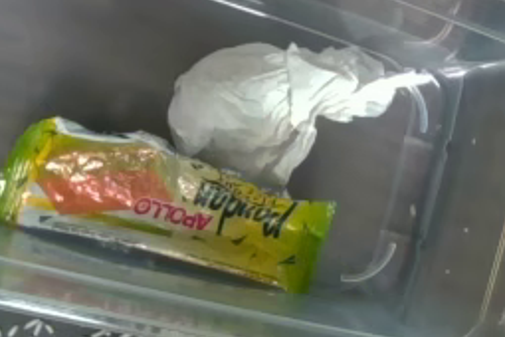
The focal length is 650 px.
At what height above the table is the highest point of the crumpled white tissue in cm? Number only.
3.8
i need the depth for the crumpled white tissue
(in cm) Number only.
25.9
